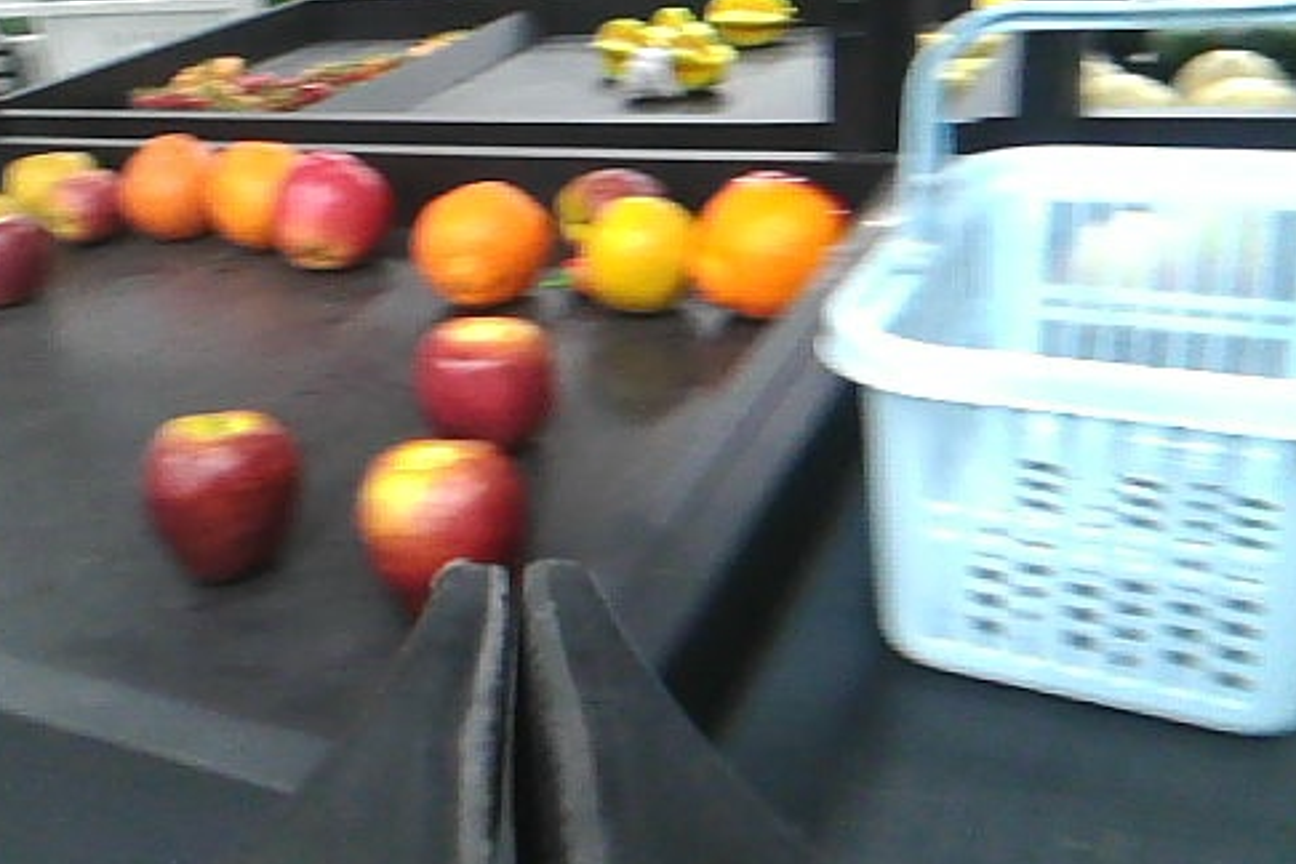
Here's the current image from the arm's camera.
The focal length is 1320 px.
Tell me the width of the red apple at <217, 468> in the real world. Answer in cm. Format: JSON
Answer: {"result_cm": 7}
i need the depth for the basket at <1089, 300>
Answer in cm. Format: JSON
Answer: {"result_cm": 68}
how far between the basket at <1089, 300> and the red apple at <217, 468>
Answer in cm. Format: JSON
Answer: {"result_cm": 45}
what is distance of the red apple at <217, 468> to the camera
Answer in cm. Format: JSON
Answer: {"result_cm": 63}
